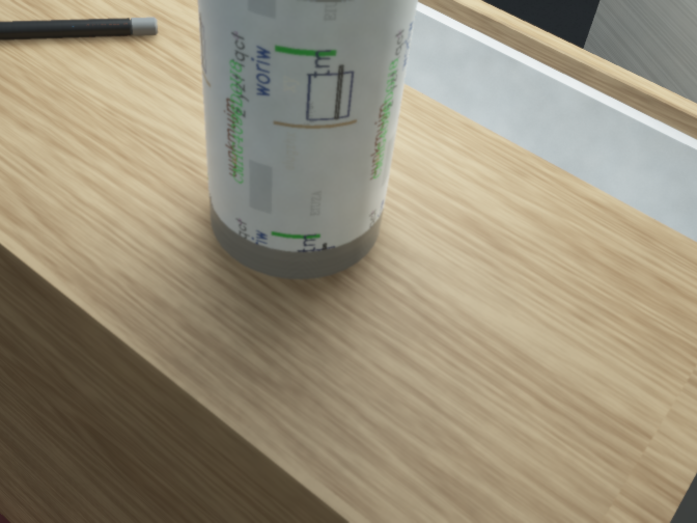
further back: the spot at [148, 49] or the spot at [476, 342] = spot at [148, 49]
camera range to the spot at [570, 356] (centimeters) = 28.4
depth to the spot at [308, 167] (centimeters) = 25.7
